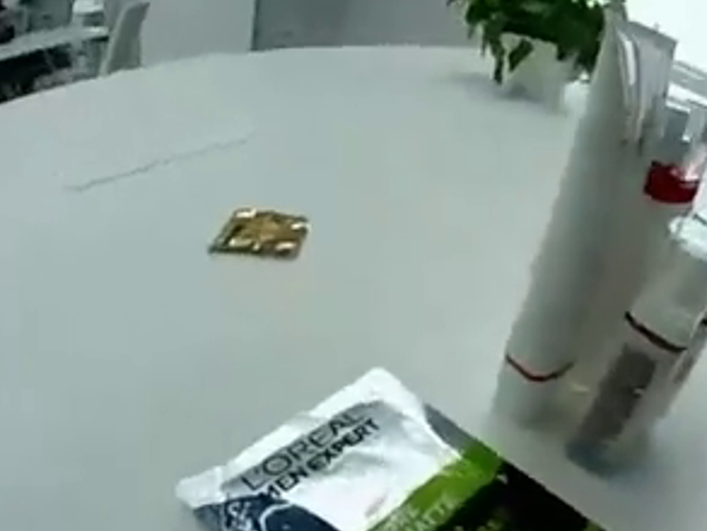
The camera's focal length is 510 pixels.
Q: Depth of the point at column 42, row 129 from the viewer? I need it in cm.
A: ~62.1cm
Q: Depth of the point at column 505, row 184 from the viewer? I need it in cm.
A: ~51.3cm
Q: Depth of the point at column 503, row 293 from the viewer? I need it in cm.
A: ~33.5cm
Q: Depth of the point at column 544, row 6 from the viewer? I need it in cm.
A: ~82.3cm
